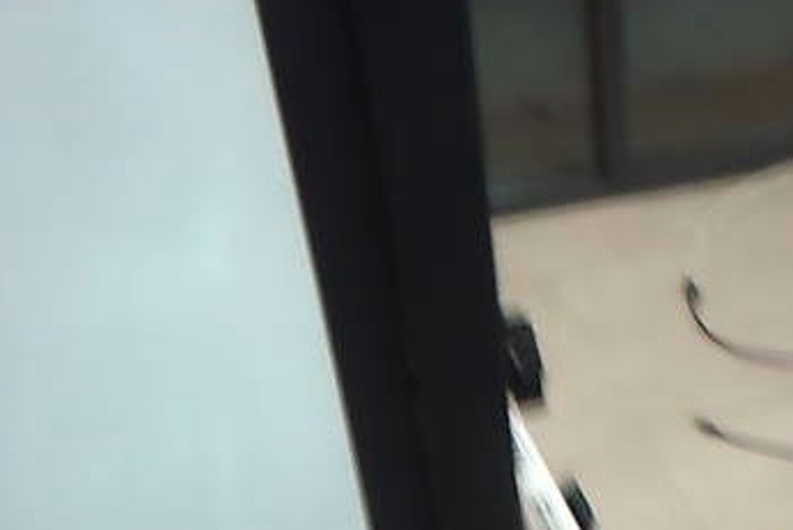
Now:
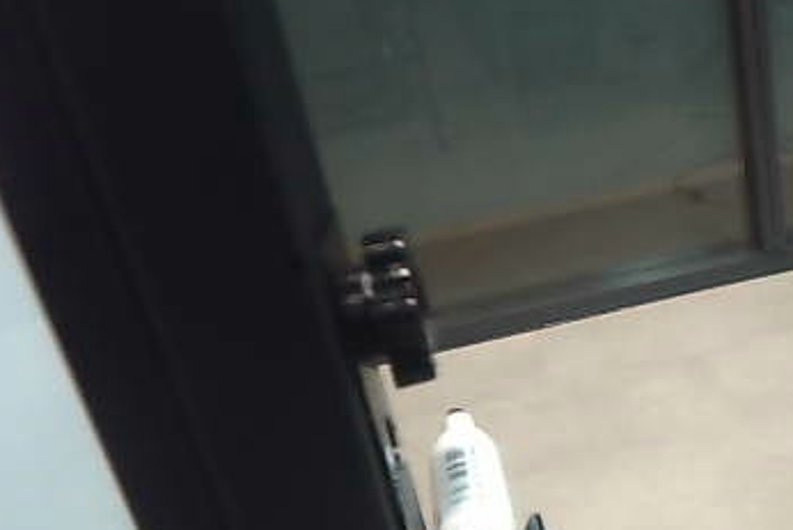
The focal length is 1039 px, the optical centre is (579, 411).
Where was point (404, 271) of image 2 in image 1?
[532, 340]
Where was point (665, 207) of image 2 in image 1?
[515, 132]
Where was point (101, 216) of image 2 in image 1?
[389, 320]
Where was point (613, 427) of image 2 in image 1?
hidden
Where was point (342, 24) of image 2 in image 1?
out of view
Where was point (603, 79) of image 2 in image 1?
out of view
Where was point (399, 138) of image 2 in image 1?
hidden
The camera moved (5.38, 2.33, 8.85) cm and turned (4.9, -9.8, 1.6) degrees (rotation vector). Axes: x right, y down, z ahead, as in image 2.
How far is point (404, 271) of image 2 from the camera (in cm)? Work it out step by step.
In image 1: (532, 340)
Lens distortion: small
Without the rotation = (532, 340) rotated by (-4.9, 9.8, -1.6) degrees = (710, 428)
Parallax in x = 710 − 404 = 306 px
Pixels from centre = 710 − 579 = 131 px
Depth = (focal length × move right − pixels from centre × move ahead) / parallax = (1039 × 5.38 − 131 × 8.85) / 306 = (5589.82 − 1159.35) / 306 = 4430.47 / 306 = 14.5 cm
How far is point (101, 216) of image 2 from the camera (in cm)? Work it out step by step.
In image 1: (389, 320)
Lens distortion: small
Without the rotation = (389, 320) rotated by (-4.9, 9.8, -1.6) degrees = (568, 413)
Parallax in x = 568 − 101 = 467 px
Pixels from centre = 568 − 579 = -11 px
Depth = (focal length × move right − pixels from centre × move ahead) / parallax = (1039 × 5.38 − (-11) × 8.85) / 467 = (5589.82 − (-97.35)) / 467 = 5687.17 / 467 = 12.2 cm
